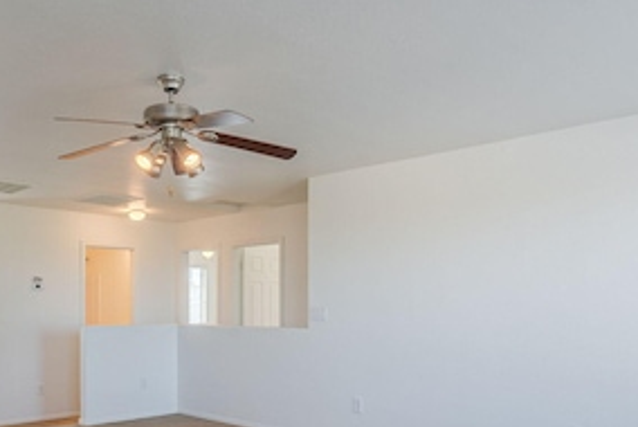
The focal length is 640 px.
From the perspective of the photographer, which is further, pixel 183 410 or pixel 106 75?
pixel 183 410

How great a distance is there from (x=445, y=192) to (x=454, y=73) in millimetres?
1828

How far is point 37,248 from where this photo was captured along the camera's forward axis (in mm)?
7260

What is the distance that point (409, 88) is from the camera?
12.6 feet

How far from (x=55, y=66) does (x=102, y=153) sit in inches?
66.6

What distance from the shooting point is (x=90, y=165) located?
17.2ft

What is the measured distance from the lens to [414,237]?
5.49 metres

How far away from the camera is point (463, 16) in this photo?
2.99 metres

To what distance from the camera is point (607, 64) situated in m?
3.64

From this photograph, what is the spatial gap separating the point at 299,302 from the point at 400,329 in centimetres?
220

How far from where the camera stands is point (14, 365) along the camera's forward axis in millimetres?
6862

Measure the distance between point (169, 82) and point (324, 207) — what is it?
289 centimetres

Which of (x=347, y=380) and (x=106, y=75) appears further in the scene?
(x=347, y=380)

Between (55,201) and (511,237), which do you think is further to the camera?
(55,201)

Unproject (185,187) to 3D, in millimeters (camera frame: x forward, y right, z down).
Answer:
(6351, -1362, -246)

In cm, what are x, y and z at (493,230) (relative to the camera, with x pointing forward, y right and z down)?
(508, 126, 16)

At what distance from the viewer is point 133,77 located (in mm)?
3400

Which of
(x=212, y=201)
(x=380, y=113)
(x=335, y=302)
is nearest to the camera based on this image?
(x=380, y=113)

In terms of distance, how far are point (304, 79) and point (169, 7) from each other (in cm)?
105

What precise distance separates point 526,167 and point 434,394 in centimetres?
187

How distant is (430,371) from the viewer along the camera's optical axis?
17.2ft

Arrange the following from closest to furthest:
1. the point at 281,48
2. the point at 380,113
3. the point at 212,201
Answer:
1. the point at 281,48
2. the point at 380,113
3. the point at 212,201

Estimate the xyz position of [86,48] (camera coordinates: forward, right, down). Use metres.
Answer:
(3.02, -1.11, -0.77)
